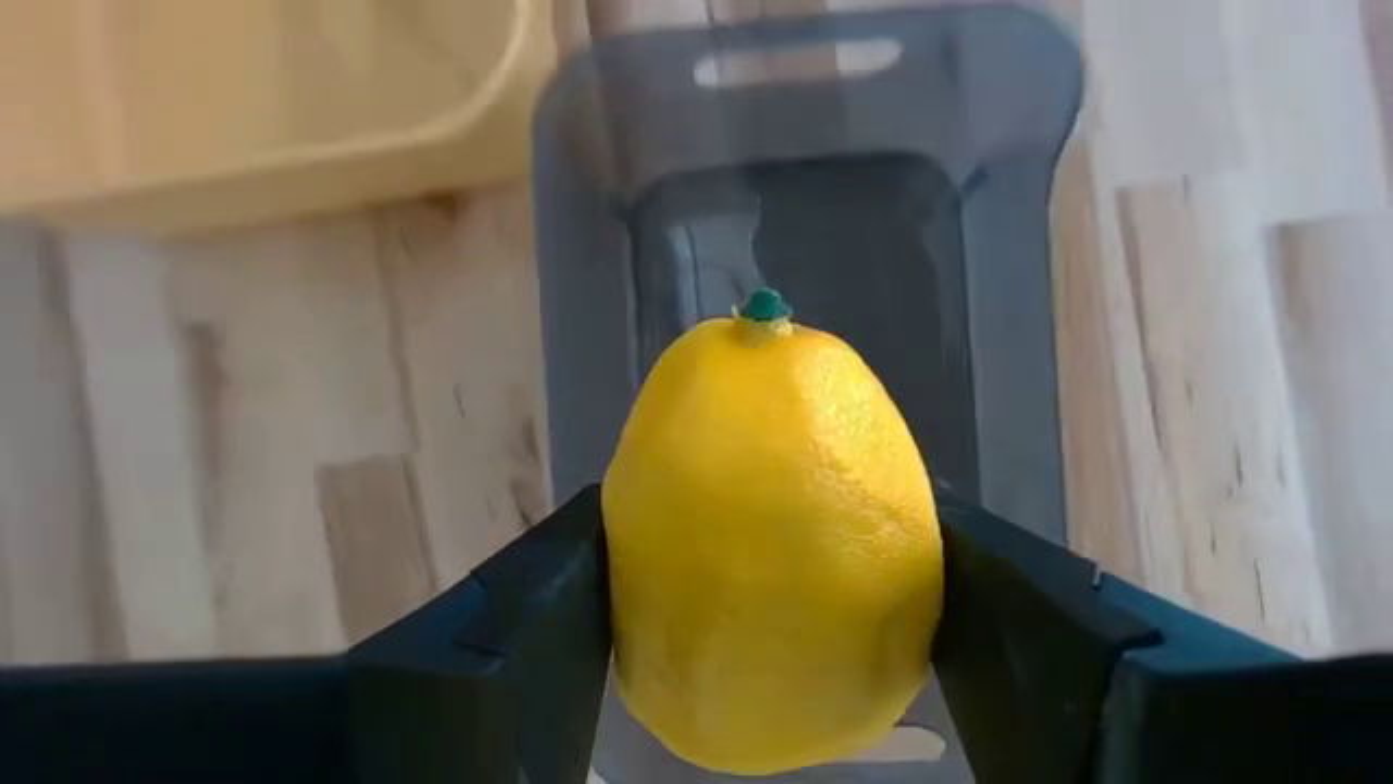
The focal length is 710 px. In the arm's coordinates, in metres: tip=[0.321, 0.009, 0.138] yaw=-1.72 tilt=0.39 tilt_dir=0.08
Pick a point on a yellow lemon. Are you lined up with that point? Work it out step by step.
Yellow lemon: pixel (775, 543)
Where the gripper would land: (779, 516)
Gap right in the image ~ 0.000 m
Gap up in the image ~ 0.001 m
Image right, in the arm's axes = (cos(yaw), sin(yaw)) = (cos(-1.72), sin(-1.72)) = (-0.149, -0.989)
Image up, in the arm's axes = (-sin(yaw), cos(yaw)) = (0.989, -0.149)
Move = gap right * image right + gap up * image up = 0.000 * (-0.149, -0.989) + 0.001 * (0.989, -0.149) = (0.001, 0.000) m
Goal = tip + move = (0.321, 0.009) + (0.001, 0.000) = (0.322, 0.009) m
Length of the move = sqrt(0.001**2 + 0.000**2) = 0.001 m
Lined up (within 0.02 m)? 0.001 < 0.02, so yes
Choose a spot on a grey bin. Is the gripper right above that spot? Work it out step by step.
Grey bin: pixel (806, 260)
Where the gripper would land: (779, 516)
Gap right in the image ~ 0.010 m
Gap up in the image ~ 0.071 m
Image right, in the arm's axes = (cos(yaw), sin(yaw)) = (cos(-1.72), sin(-1.72)) = (-0.149, -0.989)
Image up, in the arm's axes = (-sin(yaw), cos(yaw)) = (0.989, -0.149)
Move = gap right * image right + gap up * image up = 0.010 * (-0.149, -0.989) + 0.071 * (0.989, -0.149) = (0.069, -0.020) m
Goal = tip + move = (0.321, 0.009) + (0.069, -0.020) = (0.390, -0.011) m
Length of the move = sqrt(0.069**2 + (-0.020)**2) = 0.072 m
Lined up (within 0.02 m)? 0.072 >= 0.02, so no
